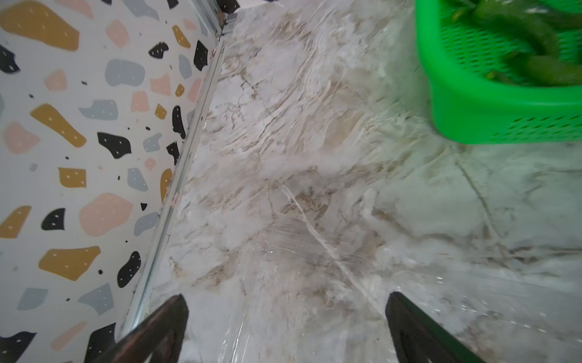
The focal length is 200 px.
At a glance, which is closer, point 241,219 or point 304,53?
point 241,219

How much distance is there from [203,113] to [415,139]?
12.34 inches

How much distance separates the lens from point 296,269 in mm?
215

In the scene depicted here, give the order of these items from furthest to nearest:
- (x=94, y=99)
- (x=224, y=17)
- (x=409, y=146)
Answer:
(x=224, y=17) > (x=94, y=99) > (x=409, y=146)

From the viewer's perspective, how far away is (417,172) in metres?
0.211

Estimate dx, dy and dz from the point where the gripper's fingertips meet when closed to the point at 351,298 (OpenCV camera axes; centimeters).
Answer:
(5.9, 4.6, 9.6)

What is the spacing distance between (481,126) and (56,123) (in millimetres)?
444

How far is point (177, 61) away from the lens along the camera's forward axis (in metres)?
0.386

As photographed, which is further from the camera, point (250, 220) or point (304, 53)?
point (304, 53)

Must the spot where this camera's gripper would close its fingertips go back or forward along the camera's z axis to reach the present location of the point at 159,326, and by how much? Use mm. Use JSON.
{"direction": "back", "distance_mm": 20}

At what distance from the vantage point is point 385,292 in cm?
18.5

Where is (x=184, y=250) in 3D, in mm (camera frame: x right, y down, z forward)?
(-134, 77, 265)

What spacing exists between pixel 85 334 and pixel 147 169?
0.752ft

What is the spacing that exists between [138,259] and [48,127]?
20.2 cm

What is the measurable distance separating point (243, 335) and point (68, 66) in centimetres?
36.6

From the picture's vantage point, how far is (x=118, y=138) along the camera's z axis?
0.305 meters

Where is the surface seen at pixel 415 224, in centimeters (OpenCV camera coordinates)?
(12.2, 3.3, 19.6)

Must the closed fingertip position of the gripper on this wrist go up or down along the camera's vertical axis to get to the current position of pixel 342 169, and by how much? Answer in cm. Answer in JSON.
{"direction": "up", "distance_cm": 7.0}

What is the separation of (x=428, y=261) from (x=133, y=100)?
44.2 cm

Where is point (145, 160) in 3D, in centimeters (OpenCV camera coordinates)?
(-23.9, -4.4, 34.4)

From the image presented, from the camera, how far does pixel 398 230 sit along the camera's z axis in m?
0.198

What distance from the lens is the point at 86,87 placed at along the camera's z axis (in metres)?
0.270

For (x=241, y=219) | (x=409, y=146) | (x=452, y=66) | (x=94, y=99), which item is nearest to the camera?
(x=452, y=66)

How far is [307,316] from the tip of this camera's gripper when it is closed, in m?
0.123

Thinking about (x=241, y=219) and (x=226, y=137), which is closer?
(x=241, y=219)

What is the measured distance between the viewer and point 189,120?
0.420 m

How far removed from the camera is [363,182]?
0.734ft
